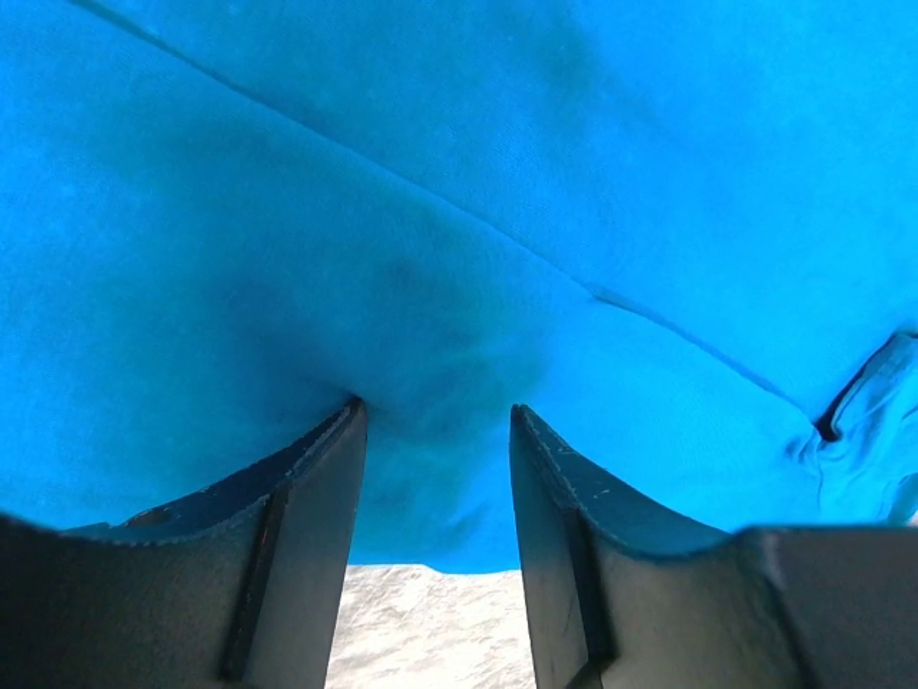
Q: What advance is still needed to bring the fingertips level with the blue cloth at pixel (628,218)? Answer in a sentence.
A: The axial distance from the jaws to the blue cloth is 4.6 cm.
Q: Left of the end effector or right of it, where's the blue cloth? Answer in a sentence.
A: Horizontally, the blue cloth is offset from the gripper to the right.
